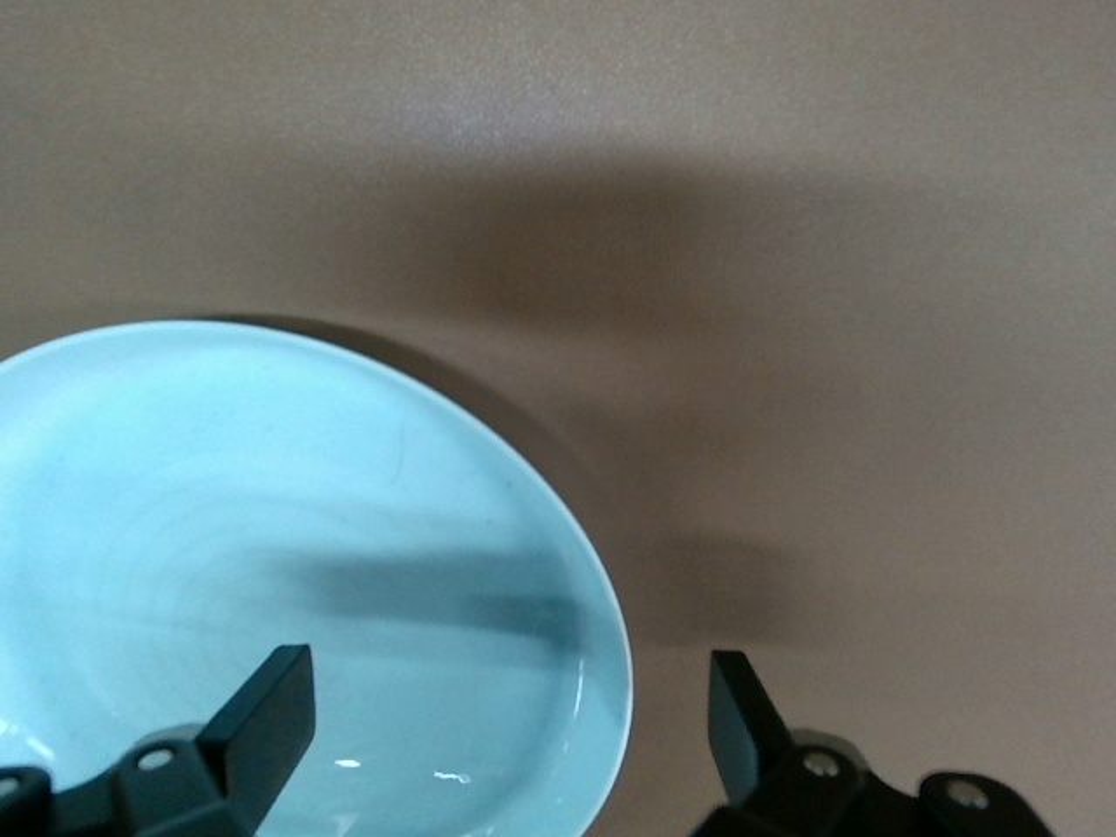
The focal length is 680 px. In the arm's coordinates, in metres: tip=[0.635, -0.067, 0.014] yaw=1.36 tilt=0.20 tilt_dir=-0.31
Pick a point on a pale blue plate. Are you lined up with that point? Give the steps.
Pale blue plate: at (260, 578)
Going straight down, the gripper lands at: (521, 632)
Gap right in the image ≈ -0.067 m
Gap up in the image ≈ 0.015 m
Image right, in the arm's axes = (cos(yaw), sin(yaw)) = (cos(1.36), sin(1.36)) = (0.209, 0.978)
Image up, in the arm's axes = (-sin(yaw), cos(yaw)) = (-0.978, 0.209)
Move = gap right × image right + gap up × image up = -0.067 × (0.209, 0.978) + 0.015 × (-0.978, 0.209) = (-0.029, -0.062) m
New position = tip + move = (0.635, -0.067) + (-0.029, -0.062) = (0.606, -0.129) m
Distance to move = √((-0.029)² + (-0.062)²) = 0.068 m
Lined up (within 0.02 m)? 0.068 ≥ 0.02, so no
